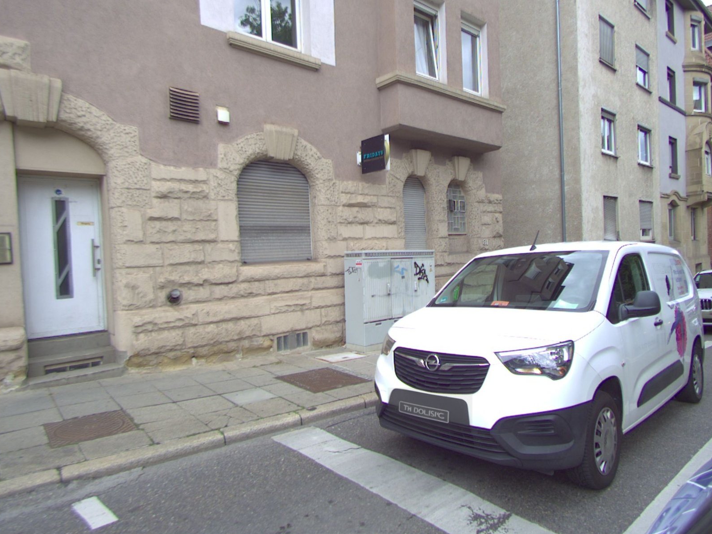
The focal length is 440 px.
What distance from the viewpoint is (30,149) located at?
5280mm

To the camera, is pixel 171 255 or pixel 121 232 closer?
pixel 121 232

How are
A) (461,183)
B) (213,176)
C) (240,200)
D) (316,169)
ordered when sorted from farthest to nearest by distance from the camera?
(461,183)
(316,169)
(240,200)
(213,176)

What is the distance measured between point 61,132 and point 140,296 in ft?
7.30

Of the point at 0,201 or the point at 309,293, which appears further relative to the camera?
the point at 309,293

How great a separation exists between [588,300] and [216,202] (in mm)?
5122

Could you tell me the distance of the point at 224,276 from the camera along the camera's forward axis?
6653 millimetres

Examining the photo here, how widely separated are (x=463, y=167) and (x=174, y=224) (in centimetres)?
691

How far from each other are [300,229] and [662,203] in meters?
19.5

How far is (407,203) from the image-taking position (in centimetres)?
982

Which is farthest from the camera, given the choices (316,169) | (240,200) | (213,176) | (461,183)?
(461,183)

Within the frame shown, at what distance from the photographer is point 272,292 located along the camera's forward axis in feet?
23.7

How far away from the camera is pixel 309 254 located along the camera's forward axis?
8052 millimetres

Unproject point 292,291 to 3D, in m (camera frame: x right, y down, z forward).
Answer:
(-1.08, 0.40, 7.45)

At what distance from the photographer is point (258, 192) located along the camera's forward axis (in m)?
7.38

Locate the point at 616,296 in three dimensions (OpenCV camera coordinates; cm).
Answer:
(240, 27, 415)

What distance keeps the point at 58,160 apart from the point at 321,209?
3.99m

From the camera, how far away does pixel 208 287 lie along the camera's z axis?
6.49m

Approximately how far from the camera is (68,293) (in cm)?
583

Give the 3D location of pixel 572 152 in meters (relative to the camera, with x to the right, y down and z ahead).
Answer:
(7.35, -3.76, 15.21)

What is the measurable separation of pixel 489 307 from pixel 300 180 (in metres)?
5.06

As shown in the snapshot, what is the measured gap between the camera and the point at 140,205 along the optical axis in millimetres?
5920

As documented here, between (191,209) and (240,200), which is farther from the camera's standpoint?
(240,200)
